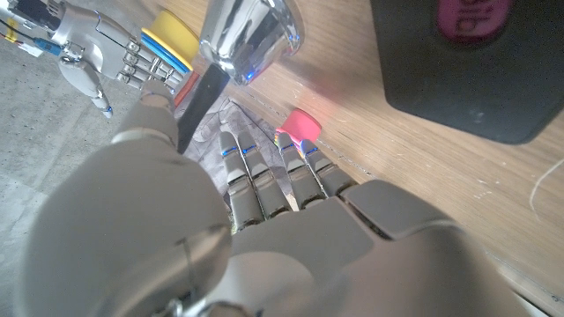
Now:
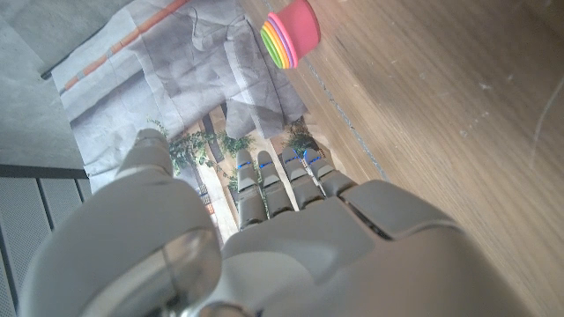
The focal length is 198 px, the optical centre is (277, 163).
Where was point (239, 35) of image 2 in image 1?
[229, 115]
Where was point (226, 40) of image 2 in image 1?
[220, 122]
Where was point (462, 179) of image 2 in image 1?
[488, 217]
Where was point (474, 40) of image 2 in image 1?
[462, 162]
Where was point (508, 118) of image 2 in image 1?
[507, 197]
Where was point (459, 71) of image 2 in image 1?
[458, 171]
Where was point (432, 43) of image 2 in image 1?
[429, 155]
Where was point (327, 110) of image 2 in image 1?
[336, 158]
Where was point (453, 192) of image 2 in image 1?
[484, 222]
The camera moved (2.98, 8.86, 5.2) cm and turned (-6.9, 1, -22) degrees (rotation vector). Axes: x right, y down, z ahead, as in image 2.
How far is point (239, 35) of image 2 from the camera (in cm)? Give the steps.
In image 1: (229, 115)
Lens distortion: small, but non-square pixels can throw off triangulation
Depth ≈ 69.9 cm
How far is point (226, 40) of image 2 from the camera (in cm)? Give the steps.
In image 1: (220, 122)
Lens distortion: small, but non-square pixels can throw off triangulation
Depth ≈ 70.5 cm
